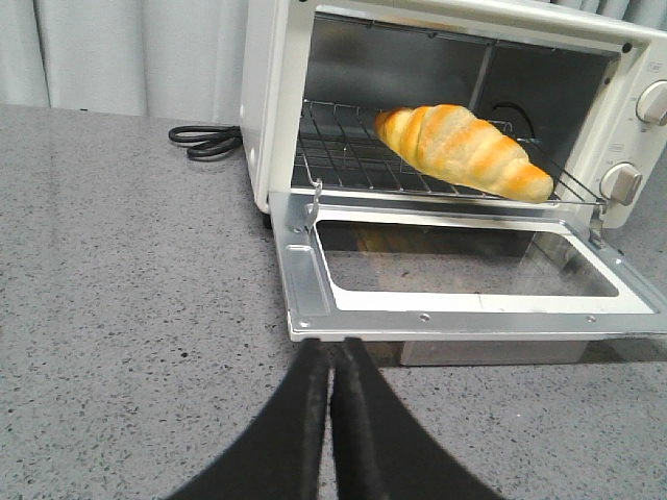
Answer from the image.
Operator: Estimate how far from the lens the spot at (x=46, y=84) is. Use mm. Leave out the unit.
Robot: 592
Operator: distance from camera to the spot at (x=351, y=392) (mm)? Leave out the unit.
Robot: 87
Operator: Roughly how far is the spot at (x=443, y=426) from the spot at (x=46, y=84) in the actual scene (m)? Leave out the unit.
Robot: 0.565
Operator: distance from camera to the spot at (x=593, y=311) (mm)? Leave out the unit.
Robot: 350
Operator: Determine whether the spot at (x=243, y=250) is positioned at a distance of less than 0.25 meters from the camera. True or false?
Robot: false
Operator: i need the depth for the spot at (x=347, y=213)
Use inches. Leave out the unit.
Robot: 16.1
